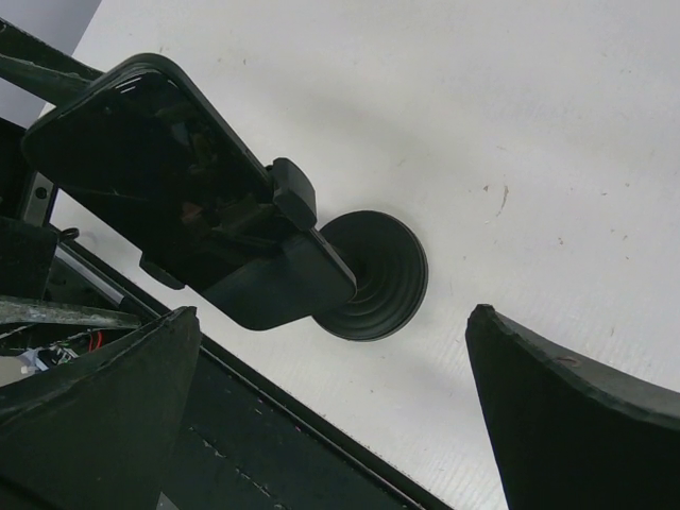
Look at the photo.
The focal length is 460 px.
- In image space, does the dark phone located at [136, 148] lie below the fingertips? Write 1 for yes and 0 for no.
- 0
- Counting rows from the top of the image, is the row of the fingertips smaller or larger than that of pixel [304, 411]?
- smaller
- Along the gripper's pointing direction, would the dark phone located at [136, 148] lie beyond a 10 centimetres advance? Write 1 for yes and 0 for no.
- 0
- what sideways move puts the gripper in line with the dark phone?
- 6.9 centimetres to the left
